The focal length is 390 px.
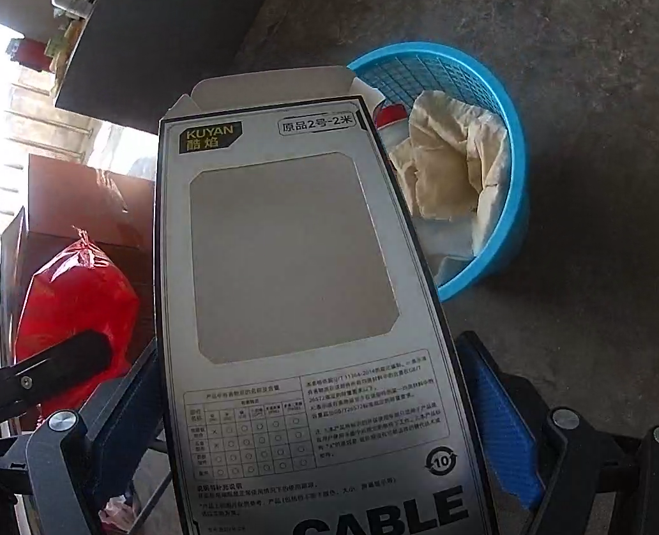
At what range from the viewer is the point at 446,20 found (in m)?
0.521

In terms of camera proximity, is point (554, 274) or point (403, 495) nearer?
point (403, 495)

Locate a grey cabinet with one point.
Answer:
(163, 14)

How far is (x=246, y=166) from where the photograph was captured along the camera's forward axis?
0.389 ft

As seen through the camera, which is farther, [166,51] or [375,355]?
[166,51]

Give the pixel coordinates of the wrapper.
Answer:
[73,301]

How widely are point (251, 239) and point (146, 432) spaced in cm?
6.1

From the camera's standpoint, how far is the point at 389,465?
0.083 meters

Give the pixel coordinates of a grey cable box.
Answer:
[303,301]

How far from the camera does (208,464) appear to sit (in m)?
0.081

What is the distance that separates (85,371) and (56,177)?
817mm

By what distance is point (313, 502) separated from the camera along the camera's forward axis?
7.9 cm

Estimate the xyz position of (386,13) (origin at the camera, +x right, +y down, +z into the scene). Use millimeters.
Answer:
(108, -458, 599)

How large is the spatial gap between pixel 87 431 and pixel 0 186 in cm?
240.8

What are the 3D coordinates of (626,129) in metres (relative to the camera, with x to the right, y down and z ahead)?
(0.365, -0.158, 0.354)

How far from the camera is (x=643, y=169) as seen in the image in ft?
1.123

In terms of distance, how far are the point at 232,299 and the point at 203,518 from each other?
57 millimetres

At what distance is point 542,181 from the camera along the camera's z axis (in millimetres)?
430

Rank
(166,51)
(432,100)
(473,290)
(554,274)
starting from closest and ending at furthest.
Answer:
1. (432,100)
2. (554,274)
3. (473,290)
4. (166,51)

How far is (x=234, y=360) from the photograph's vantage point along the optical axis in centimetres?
9.3

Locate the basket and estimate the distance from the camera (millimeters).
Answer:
[500,237], 258 millimeters
